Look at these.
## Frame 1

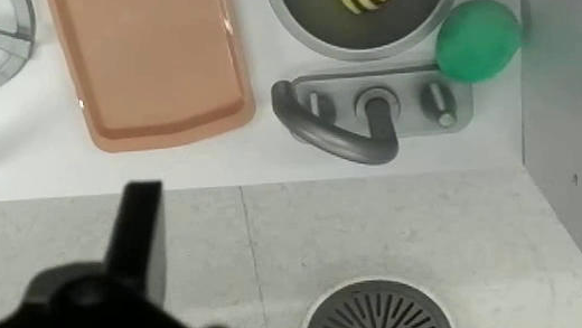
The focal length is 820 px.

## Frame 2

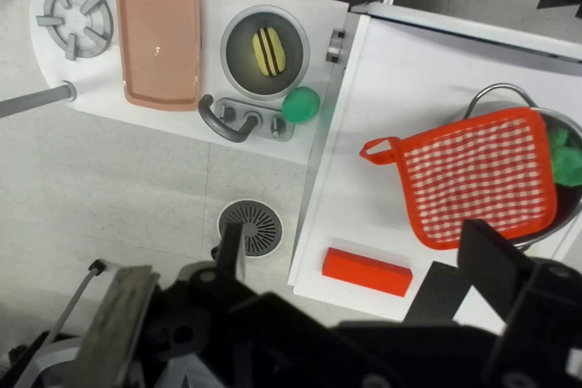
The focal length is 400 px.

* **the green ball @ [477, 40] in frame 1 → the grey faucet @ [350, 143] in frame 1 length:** 15.6 cm
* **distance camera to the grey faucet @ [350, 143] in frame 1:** 56.8 cm
